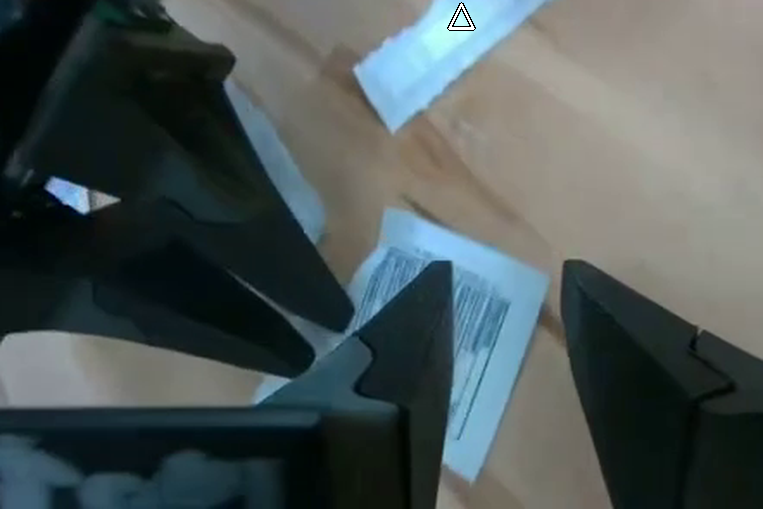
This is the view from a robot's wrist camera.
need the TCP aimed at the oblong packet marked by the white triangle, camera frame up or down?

Up.

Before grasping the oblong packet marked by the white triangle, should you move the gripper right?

No.

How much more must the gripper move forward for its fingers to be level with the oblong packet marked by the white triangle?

Around 0.061 metres.

